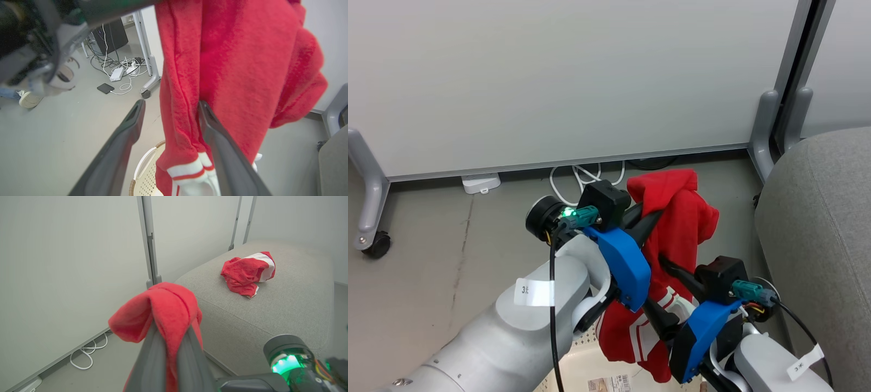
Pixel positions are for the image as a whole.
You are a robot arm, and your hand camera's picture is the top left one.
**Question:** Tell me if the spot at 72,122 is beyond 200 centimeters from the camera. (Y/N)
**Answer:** N.

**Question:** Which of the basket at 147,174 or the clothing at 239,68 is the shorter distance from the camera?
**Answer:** The clothing.

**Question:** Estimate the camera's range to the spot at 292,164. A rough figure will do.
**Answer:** 48 centimeters.

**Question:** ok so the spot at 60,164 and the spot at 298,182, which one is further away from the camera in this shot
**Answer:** The spot at 60,164.

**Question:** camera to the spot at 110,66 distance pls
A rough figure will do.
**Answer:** 146 centimeters.

